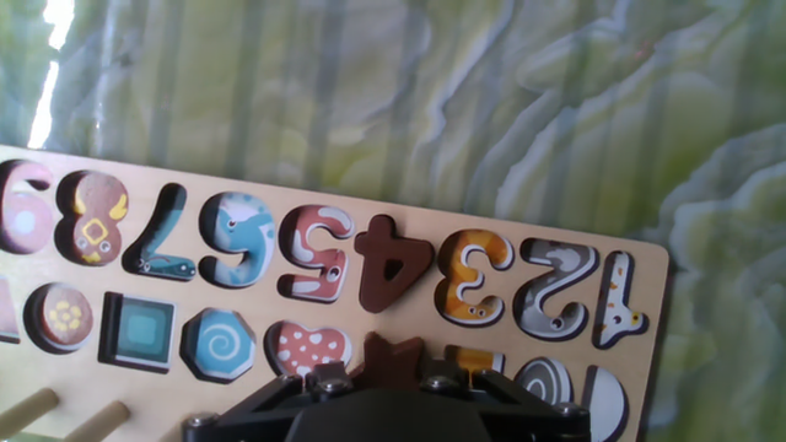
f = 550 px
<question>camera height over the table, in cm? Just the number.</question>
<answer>27.5</answer>
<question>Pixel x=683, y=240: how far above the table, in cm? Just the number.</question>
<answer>0.0</answer>
